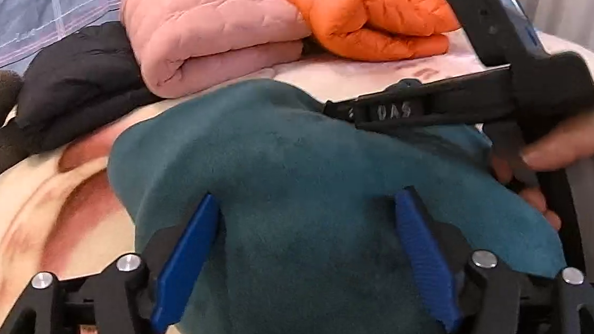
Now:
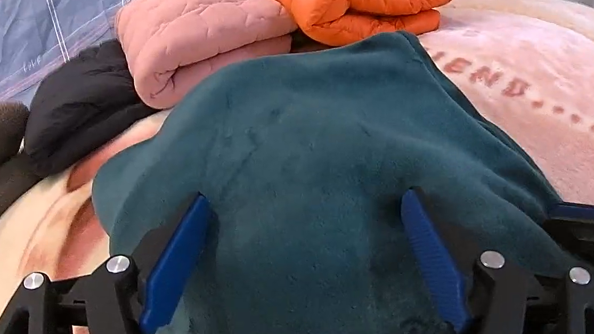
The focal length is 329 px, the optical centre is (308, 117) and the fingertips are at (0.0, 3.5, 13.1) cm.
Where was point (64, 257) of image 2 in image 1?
[51, 241]
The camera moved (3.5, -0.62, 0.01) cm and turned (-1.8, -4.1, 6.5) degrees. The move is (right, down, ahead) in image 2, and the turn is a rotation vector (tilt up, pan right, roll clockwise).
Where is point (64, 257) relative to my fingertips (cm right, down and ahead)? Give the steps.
Same point in image 1: (51, 241)
Lens distortion: too large to triangulate
Depth by eye ≈ 22.7 cm
Right of the camera ≈ -23.2 cm
Down from the camera ≈ 13.2 cm
Offset = (right, down, depth) - fingertips = (-23.2, 13.2, 22.7) - (0.0, 3.5, 13.1) = (-23.2, 9.7, 9.6) cm
Between the fingers? no
